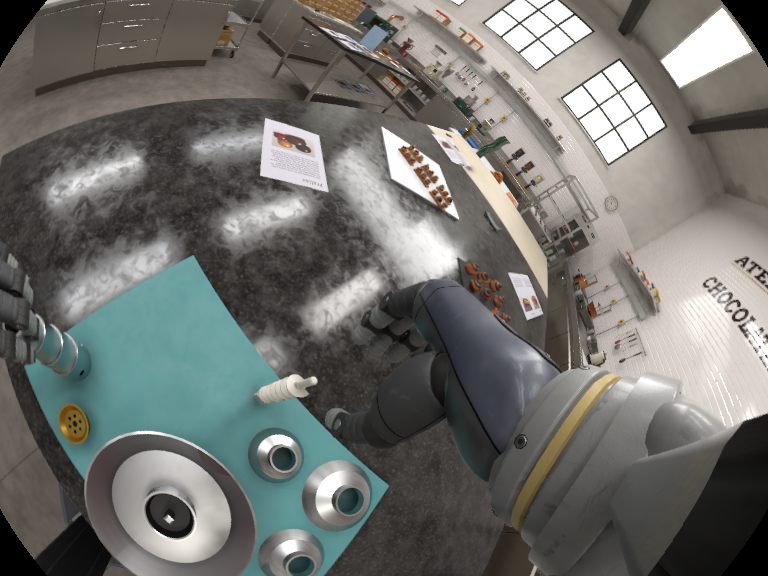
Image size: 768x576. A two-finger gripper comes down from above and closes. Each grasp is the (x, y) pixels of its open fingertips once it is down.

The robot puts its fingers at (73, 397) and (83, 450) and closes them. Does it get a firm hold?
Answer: Yes

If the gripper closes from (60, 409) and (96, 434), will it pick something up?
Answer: Yes

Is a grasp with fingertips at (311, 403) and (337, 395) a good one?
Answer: No

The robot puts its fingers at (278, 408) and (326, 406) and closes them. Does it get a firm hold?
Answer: No

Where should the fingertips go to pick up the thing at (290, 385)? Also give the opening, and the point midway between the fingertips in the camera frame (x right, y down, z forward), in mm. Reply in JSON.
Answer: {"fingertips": [[283, 378], [317, 390]], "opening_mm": 39, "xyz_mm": [-87, 101, 257]}

